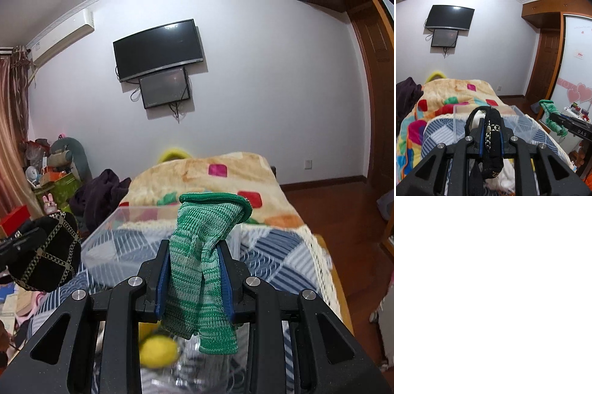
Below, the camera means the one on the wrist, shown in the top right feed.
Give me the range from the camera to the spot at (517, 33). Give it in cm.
159.7 cm

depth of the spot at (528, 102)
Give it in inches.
91.3 in

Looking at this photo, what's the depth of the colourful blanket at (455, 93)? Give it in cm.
66.4 cm

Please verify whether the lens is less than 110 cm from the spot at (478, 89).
yep

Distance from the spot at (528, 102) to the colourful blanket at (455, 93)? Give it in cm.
204.3 cm

